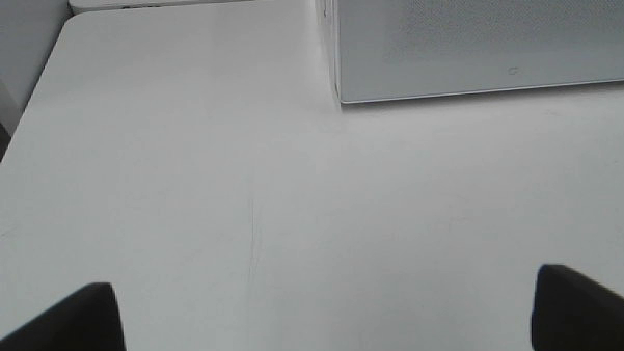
Input: In the direction the gripper is pointing, how far off is the white microwave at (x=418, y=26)? Answer in inches. Digits only.
Output: 15.9
Input: How far do the fingertips need to slide left or right to match up with the white microwave? Answer in inches. Digits only. Positive means right.
Output: +3.5
Input: Looking through the gripper camera, what's the vertical distance between the gripper's aim line and the white microwave? Answer in inches. Digits only. Count down as positive.
Output: -1.6
